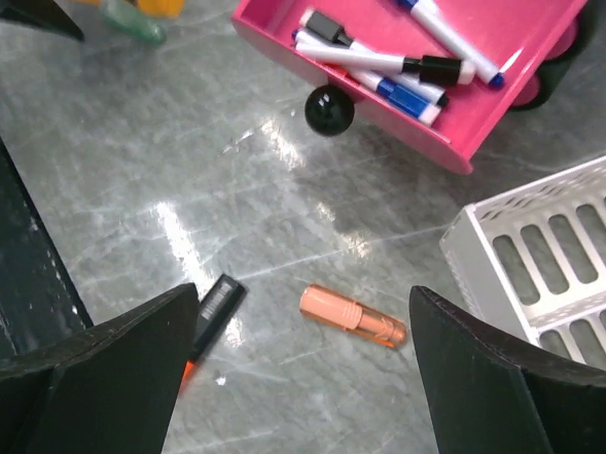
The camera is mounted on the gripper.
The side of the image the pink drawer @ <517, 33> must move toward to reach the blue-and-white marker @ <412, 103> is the left.
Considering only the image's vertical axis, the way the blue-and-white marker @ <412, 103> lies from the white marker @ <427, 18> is down.
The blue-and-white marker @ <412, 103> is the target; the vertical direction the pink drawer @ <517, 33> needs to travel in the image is down.
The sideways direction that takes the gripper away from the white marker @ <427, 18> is left.
